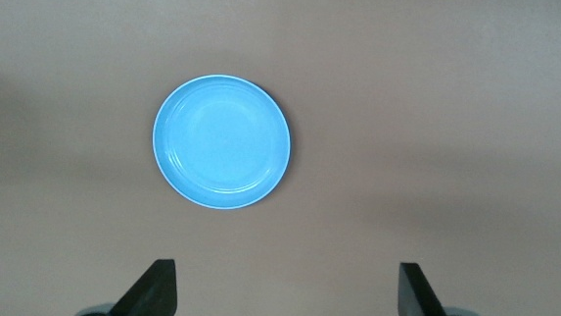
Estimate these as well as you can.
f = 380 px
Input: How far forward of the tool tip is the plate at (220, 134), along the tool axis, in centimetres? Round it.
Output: The plate is 40 cm ahead.
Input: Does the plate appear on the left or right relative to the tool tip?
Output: The plate? left.
